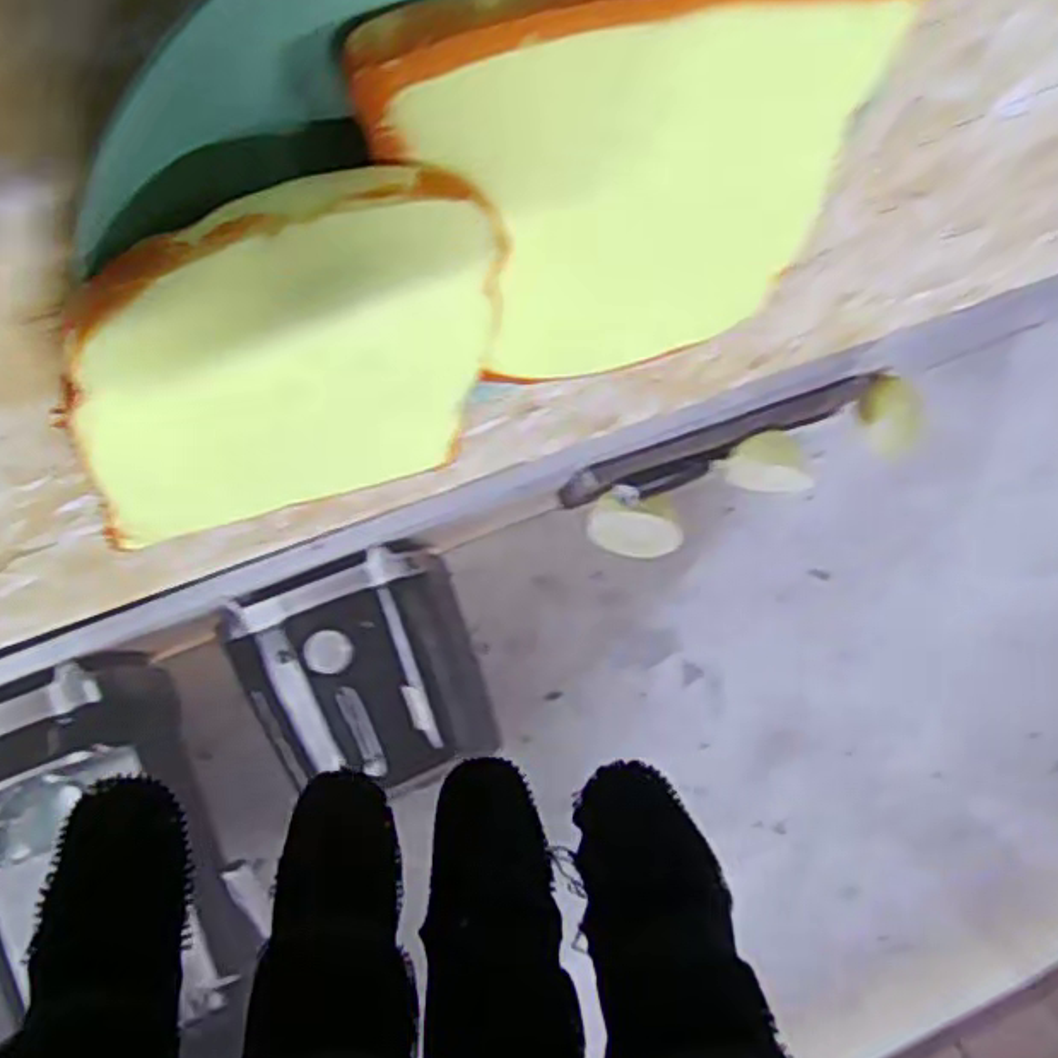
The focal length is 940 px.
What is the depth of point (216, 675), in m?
0.42
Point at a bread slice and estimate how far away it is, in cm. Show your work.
Location: (282, 327)
Edges: (68, 404), (495, 288)
Span in the image = sqrt((495 - 68)^2 + (404 - 288)^2) = 442 px
Physical span: about 9.7 cm
Distance from the camera = focal length * physical span / span in the image = 940 * 9.7 / 442 = 20.6 cm
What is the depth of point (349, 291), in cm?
19.8
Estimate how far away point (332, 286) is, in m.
0.20
